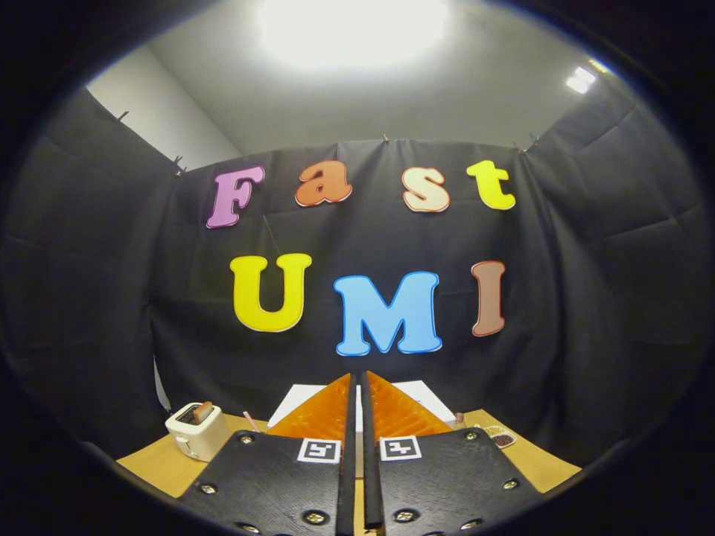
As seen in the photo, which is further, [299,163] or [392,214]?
[299,163]

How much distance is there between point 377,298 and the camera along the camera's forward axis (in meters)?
0.766

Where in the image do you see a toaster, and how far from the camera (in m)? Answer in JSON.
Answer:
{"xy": [194, 430], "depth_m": 0.380}

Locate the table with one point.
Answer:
[160,464]

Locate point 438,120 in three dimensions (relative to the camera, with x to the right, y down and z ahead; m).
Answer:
(0.742, -1.579, 1.773)

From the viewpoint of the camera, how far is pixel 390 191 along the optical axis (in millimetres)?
865

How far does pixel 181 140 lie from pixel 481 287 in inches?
90.08

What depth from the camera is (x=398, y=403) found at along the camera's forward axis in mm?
99

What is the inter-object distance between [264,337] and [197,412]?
0.382 metres

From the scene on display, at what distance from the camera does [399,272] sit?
30.76 inches

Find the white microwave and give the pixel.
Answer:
(429, 394)

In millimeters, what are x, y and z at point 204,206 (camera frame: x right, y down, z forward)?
(-674, -320, 898)

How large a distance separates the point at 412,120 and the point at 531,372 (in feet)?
7.637

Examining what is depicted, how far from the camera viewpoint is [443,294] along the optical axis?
2.480 ft

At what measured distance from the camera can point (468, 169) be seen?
881 millimetres

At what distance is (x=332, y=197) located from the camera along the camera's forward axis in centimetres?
87.3

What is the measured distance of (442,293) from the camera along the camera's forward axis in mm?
757

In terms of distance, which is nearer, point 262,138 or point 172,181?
point 172,181

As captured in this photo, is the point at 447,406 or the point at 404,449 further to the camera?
the point at 447,406

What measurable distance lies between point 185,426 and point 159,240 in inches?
34.67
